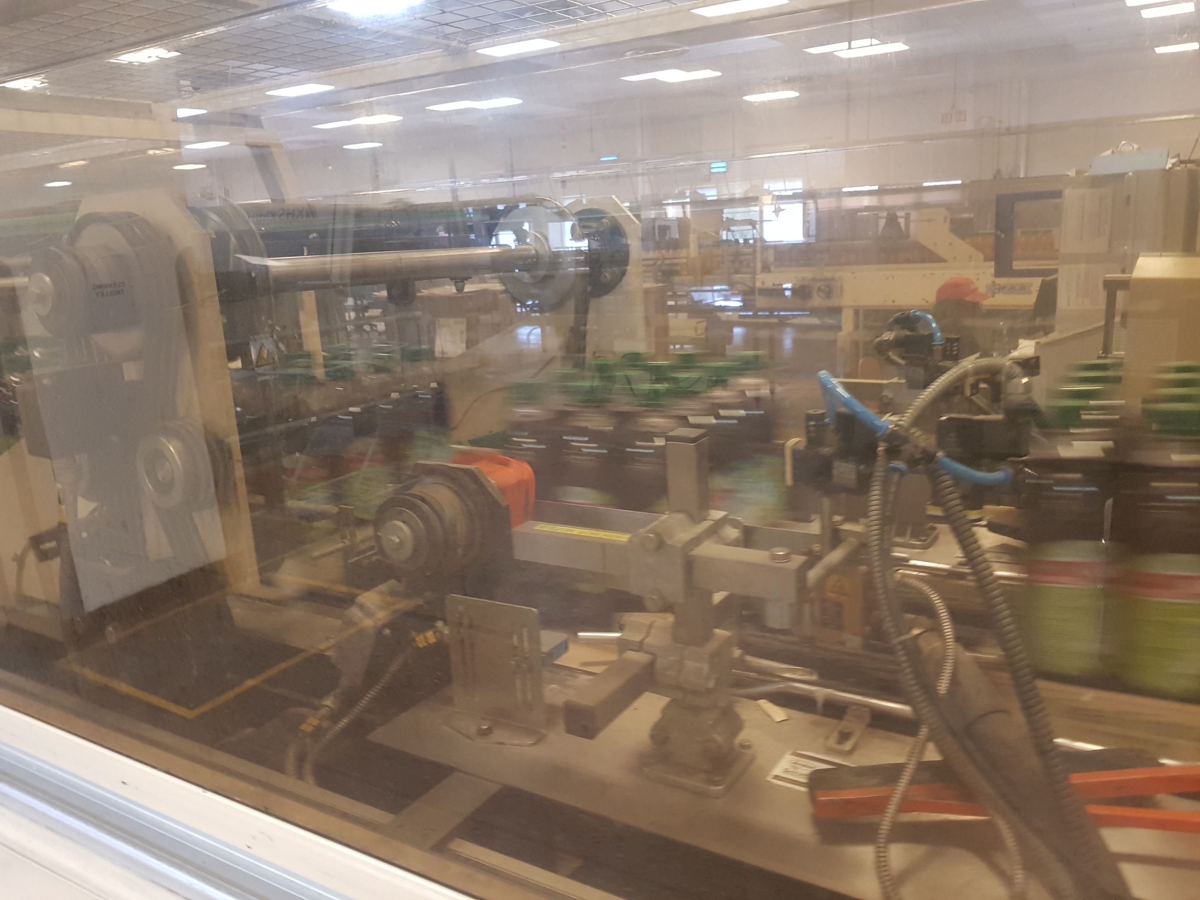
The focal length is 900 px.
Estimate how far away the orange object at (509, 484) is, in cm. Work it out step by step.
Edge pixels: (456, 447), (526, 521)
Actual size ≈ 14.3 cm
Size in pixels = √((526 − 456)² + (521 − 447)²) = 102 px
Depth = focal length × actual size / size in pixels = 900 × 14.3 / 102 = 126.2 cm
